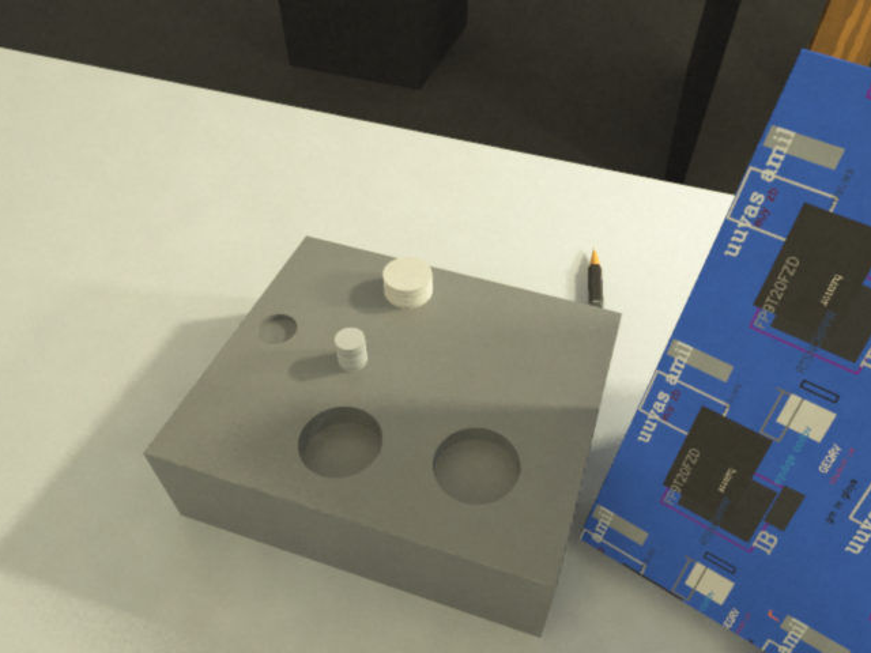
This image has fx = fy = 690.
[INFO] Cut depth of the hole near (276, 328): 0.4 cm
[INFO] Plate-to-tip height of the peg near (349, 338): 1.5 cm
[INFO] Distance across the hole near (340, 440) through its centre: 3.6 cm
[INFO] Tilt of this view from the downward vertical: 42°
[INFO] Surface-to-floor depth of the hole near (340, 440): 1.3 cm
